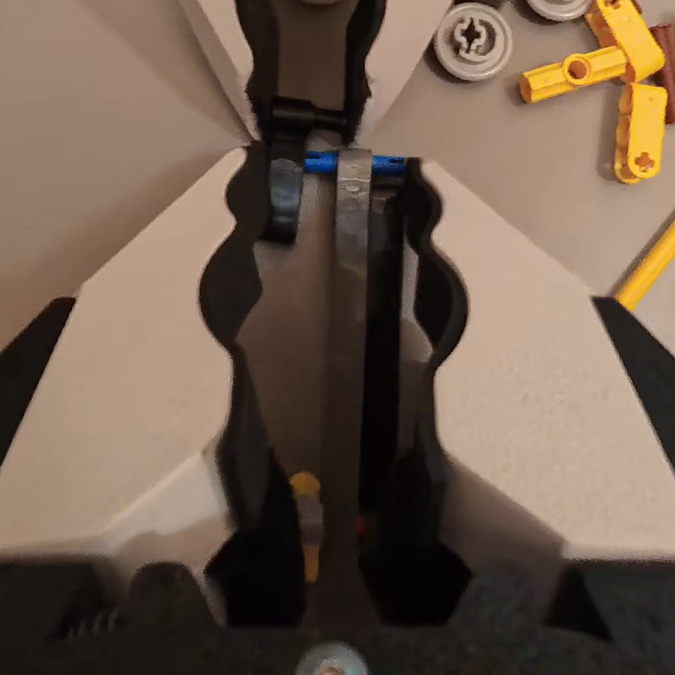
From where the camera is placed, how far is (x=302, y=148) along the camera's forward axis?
0.468 feet

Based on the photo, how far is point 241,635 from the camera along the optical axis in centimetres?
5.8

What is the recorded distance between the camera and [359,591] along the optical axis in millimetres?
153

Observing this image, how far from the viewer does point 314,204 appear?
0.150 m

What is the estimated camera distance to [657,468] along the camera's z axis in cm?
7.3

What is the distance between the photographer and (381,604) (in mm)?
154

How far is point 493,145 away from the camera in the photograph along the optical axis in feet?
0.496
